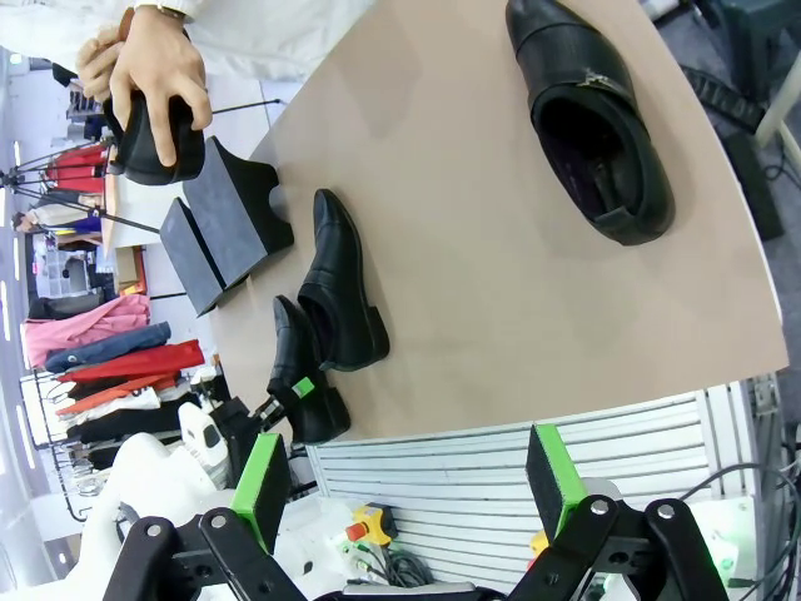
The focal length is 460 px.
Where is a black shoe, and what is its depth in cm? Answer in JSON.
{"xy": [348, 326], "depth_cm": 59.9}
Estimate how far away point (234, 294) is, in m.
1.03
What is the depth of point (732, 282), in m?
0.31
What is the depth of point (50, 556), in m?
4.10
